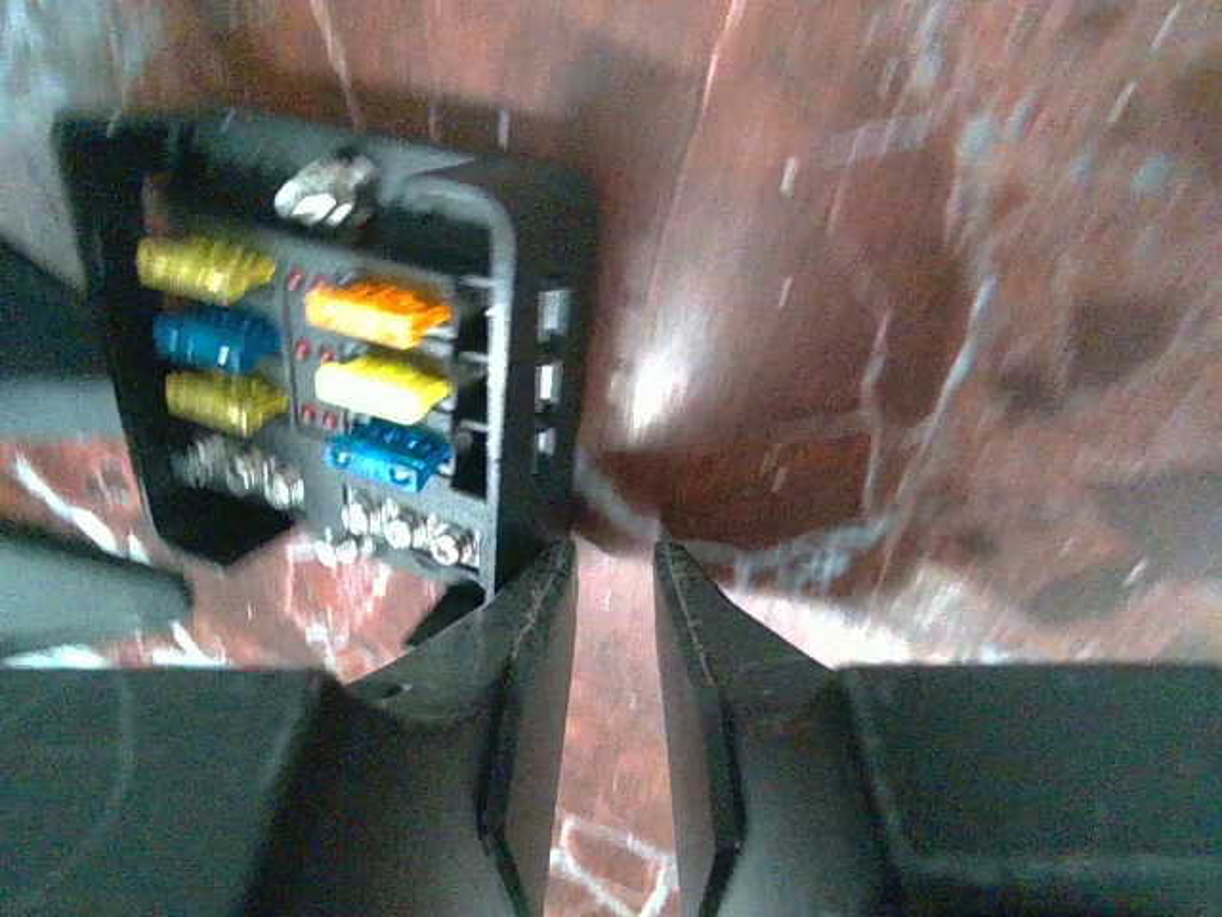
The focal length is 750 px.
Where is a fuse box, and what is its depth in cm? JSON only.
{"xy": [340, 314], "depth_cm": 12.1}
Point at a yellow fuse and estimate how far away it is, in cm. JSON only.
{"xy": [201, 268], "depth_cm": 13.0}
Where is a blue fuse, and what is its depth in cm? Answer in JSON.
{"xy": [401, 457], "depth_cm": 13.3}
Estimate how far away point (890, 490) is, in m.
0.129
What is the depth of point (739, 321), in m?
0.126
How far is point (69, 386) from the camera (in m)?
0.164
